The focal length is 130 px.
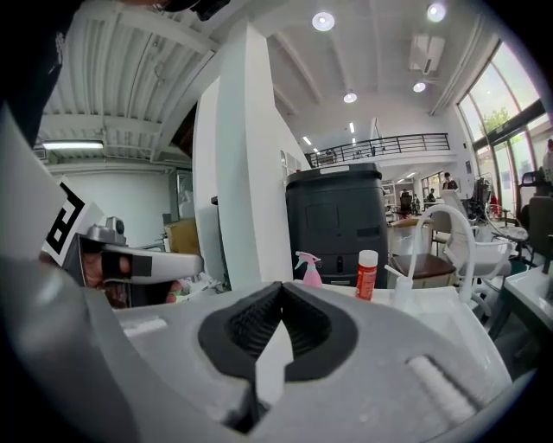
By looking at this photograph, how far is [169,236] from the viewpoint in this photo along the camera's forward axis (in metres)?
1.082

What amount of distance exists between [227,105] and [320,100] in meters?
5.458

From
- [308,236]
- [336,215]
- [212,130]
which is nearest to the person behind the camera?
[336,215]

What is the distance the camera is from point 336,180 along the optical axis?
581 mm

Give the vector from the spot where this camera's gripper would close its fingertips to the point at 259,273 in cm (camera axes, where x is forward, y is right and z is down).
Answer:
(35.1, -6.2, 14.6)

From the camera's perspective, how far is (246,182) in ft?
1.439

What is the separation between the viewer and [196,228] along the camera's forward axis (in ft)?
4.108

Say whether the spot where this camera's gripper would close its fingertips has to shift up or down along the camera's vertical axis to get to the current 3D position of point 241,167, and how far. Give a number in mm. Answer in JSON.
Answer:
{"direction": "up", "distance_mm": 242}

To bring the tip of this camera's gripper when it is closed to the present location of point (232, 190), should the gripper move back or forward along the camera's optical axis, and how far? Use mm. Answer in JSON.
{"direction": "forward", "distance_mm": 379}

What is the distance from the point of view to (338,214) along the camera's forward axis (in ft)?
1.959

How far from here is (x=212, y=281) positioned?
0.638m

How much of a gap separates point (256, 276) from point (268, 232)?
6.92 inches

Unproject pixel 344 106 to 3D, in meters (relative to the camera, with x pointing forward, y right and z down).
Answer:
(3.769, 2.529, -4.328)

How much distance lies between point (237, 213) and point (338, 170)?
1.522 feet

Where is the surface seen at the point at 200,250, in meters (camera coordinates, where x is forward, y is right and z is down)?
(1.192, -0.783, 0.311)

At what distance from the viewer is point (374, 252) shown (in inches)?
13.85

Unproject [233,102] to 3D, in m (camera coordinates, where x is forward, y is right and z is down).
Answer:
(0.441, -0.195, -0.511)

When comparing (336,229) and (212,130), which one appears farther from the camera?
(212,130)

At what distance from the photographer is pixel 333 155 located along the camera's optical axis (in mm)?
5074

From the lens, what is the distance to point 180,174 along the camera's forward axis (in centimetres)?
167.8

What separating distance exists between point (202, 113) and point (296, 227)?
162.0 centimetres

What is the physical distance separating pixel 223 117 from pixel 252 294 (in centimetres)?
69.4

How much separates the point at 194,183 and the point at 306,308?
1424mm

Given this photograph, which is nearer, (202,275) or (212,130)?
(202,275)

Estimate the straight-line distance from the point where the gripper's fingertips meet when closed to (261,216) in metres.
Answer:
0.381

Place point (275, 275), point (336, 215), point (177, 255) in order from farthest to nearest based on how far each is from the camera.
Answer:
point (336, 215) > point (275, 275) > point (177, 255)

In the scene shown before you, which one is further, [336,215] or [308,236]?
[308,236]
